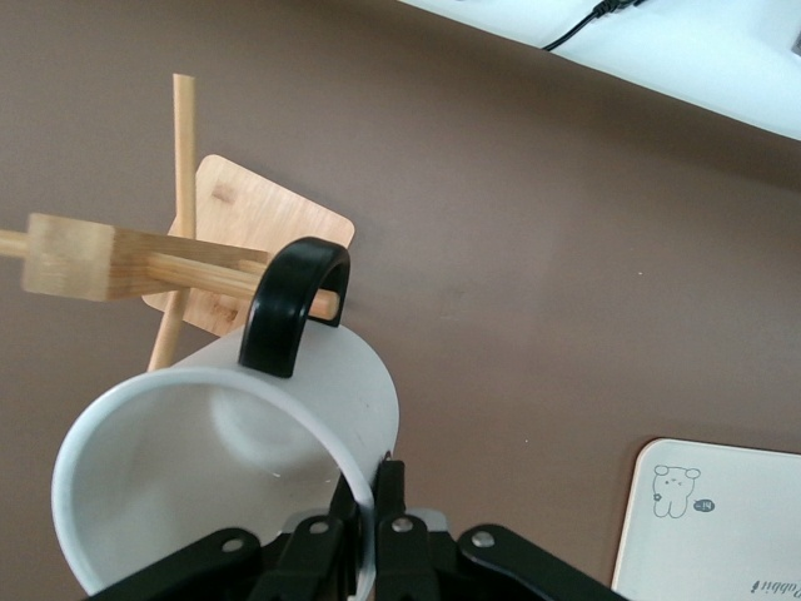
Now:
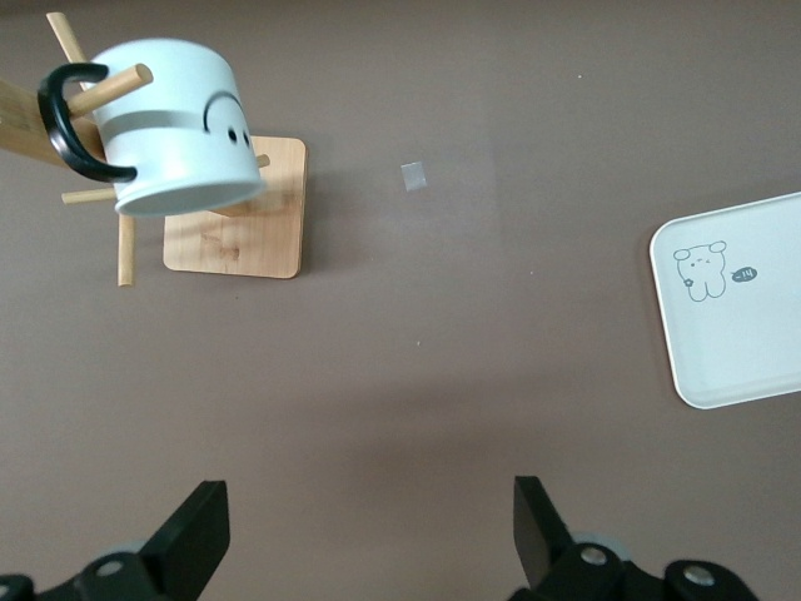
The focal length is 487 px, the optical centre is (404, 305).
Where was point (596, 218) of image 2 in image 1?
[603, 410]
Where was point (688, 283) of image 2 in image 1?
[657, 498]
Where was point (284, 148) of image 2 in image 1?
[334, 221]
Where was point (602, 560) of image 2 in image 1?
on the gripper
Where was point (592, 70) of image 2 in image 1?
[653, 271]
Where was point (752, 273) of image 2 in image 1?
[711, 506]
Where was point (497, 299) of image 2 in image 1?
[485, 456]
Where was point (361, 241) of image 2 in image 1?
[374, 349]
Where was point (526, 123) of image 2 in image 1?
[577, 296]
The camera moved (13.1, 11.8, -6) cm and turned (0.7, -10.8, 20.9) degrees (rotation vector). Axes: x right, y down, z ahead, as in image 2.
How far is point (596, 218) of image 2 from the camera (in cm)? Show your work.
Same point in image 1: (603, 410)
Lens distortion: small
With the camera's turn undone = (603, 410) rotated by (-0.7, 10.8, -20.9) degrees = (749, 323)
Shift in x = 749 - 596 = 153 px
Pixels from centre = 749 - 404 = 345 px
Depth = (focal length * move right - pixels from centre * move ahead) / shift = (487 * 13.1 - 345 * (-6)) / 153 = (6379.7 - (-2070)) / 153 = 8449.7 / 153 = 55.2 cm
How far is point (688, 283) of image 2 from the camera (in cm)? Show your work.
Same point in image 1: (657, 498)
Lens distortion: small
With the camera's turn undone = (657, 498) rotated by (-0.7, 10.8, -20.9) degrees = (853, 396)
Shift in x = 853 - 688 = 165 px
Pixels from centre = 853 - 404 = 449 px
Depth = (focal length * move right - pixels from centre * move ahead) / shift = (487 * 13.1 - 449 * (-6)) / 165 = (6379.7 - (-2694)) / 165 = 9073.7 / 165 = 55.0 cm
